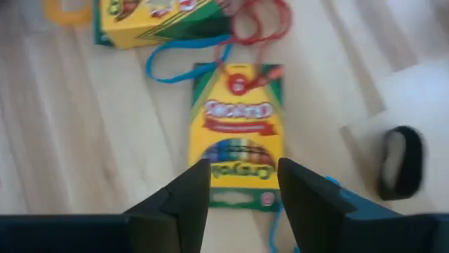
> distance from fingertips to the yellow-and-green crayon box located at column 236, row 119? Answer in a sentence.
Right now, the yellow-and-green crayon box located at column 236, row 119 is 7.2cm from the gripper tips.
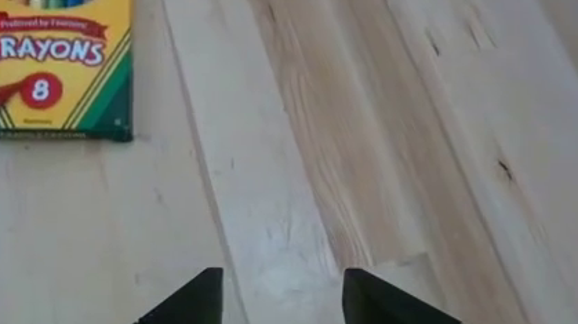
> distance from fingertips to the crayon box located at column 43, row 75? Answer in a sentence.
Right now, the crayon box is 14.9cm from the gripper tips.
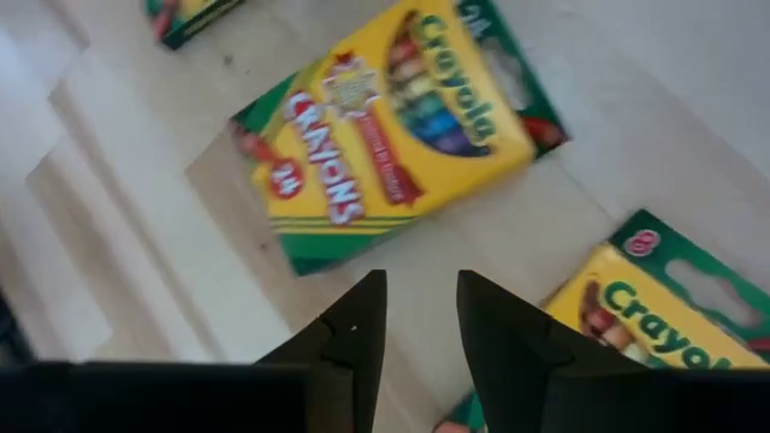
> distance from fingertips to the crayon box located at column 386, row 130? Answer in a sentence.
Right now, the crayon box located at column 386, row 130 is 5.8cm from the gripper tips.
